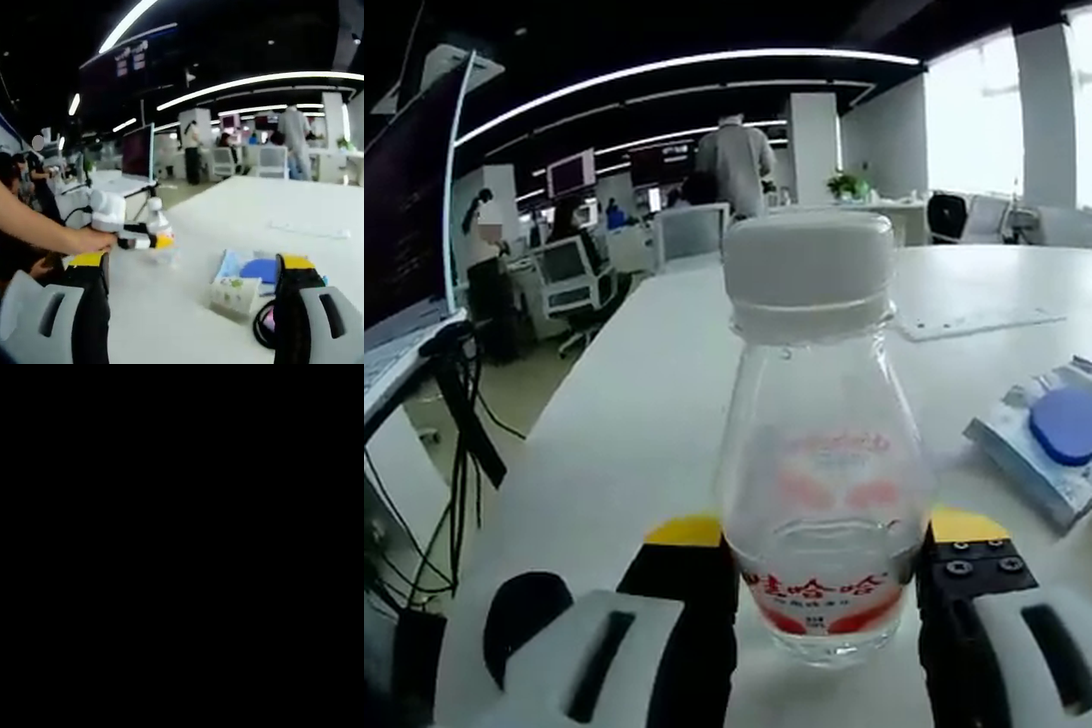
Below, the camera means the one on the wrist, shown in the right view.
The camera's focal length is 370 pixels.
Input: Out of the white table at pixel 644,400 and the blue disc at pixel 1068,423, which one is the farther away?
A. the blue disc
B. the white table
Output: B
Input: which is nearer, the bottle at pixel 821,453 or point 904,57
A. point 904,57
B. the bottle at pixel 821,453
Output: B
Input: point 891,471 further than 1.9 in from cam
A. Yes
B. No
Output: A
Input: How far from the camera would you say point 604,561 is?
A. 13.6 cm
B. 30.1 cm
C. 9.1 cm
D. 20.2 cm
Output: D
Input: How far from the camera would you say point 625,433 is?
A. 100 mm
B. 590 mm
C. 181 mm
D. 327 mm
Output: D
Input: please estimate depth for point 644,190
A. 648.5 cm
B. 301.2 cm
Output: B
